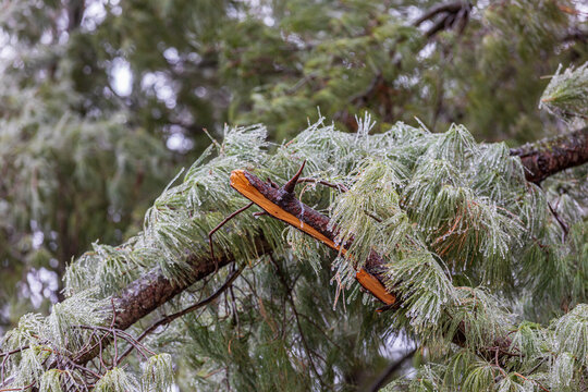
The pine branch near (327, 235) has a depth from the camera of 4.6ft.
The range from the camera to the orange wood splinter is 4.6ft.
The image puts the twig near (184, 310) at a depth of 5.2ft.
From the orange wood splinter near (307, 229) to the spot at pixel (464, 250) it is 0.8ft.
